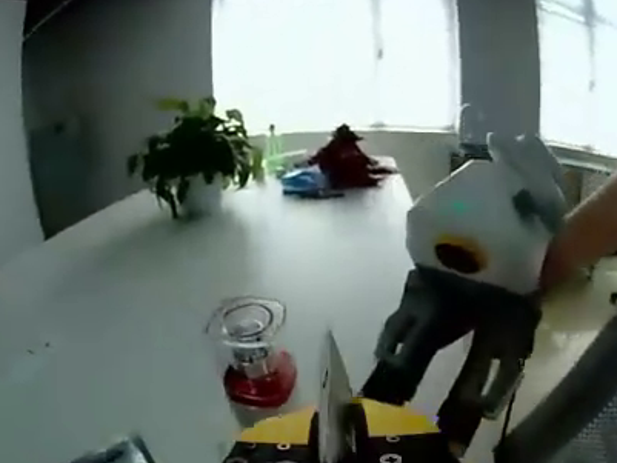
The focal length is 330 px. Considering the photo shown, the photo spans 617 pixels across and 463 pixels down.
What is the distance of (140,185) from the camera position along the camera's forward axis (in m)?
2.573

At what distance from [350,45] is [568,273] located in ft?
7.624

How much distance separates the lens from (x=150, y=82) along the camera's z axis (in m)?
2.265

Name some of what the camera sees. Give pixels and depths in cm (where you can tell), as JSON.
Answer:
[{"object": "white table", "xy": [113, 302], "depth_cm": 49.0}, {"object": "bright windows", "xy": [336, 26]}, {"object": "red-collared pump bottle", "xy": [254, 348], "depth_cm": 15.4}, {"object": "potted plant", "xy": [194, 151], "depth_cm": 82.3}]

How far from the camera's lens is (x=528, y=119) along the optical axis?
6.222ft

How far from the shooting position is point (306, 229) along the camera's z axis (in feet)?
2.437

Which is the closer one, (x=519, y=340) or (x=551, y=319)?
(x=519, y=340)

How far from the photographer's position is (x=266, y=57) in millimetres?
2169

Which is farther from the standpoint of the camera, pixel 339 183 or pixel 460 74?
pixel 460 74

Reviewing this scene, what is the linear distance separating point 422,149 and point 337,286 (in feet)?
6.275

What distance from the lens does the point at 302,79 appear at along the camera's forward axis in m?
2.195

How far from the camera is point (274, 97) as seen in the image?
7.462 feet

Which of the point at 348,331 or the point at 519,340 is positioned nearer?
the point at 519,340

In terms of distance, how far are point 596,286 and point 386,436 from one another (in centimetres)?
257.8

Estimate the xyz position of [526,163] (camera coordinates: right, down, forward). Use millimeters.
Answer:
(100, -33, 124)

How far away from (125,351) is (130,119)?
264.7cm

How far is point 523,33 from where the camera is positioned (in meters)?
1.685

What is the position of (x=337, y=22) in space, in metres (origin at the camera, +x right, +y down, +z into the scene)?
(0.178, -1.520, 2.000)
